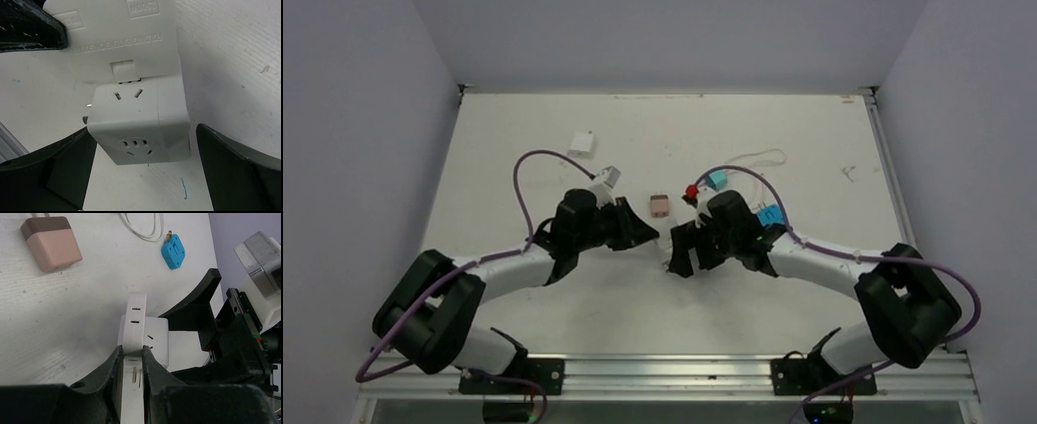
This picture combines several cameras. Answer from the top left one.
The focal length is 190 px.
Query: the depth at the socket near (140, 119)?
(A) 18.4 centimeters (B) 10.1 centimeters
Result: B
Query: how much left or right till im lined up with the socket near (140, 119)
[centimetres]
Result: Left: 0.3 centimeters.
